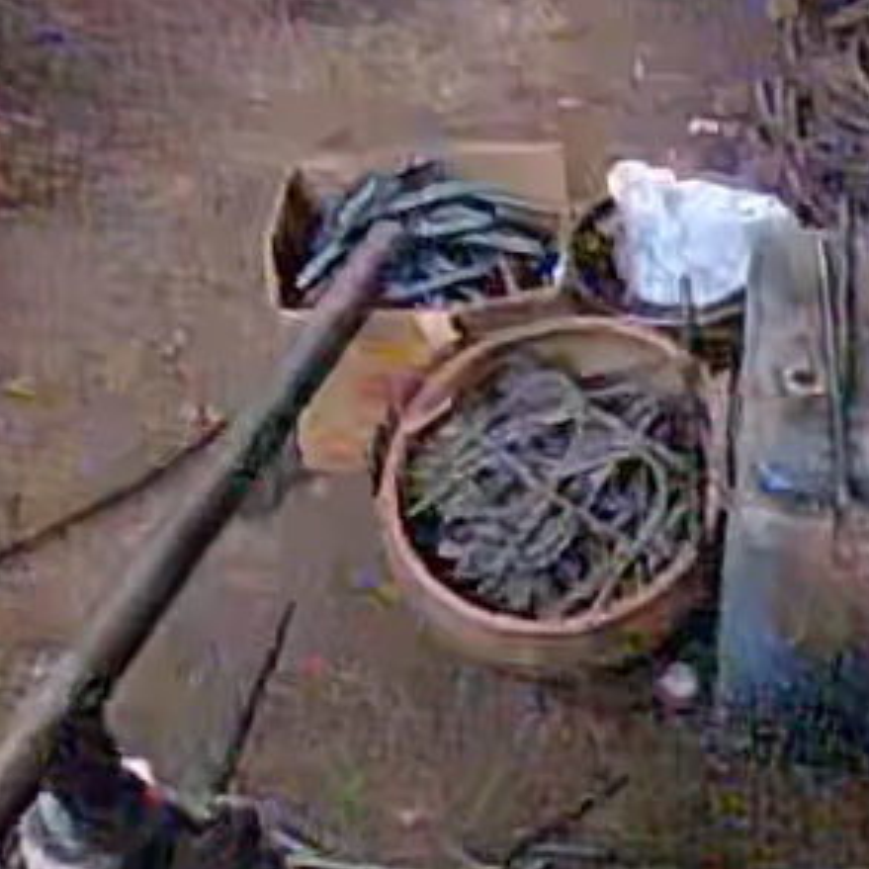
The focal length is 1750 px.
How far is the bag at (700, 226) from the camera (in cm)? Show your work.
Edges: (613, 218), (797, 219)
True span ≈ 19.7 cm
Apparent span = √((797 − 613)² + (219 − 218)²) = 184 px
Depth = focal length × true span / apparent span = 1750 × 19.7 / 184 = 187.4 cm
